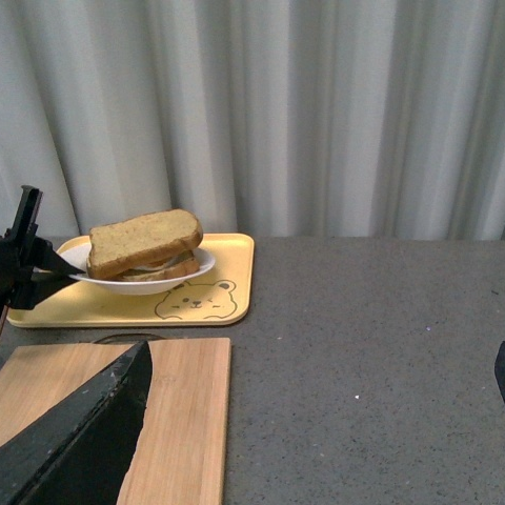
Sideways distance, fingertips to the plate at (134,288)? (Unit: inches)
left 7
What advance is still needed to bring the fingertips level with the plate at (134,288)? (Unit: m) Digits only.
0.34
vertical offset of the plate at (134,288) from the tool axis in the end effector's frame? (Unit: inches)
down 8
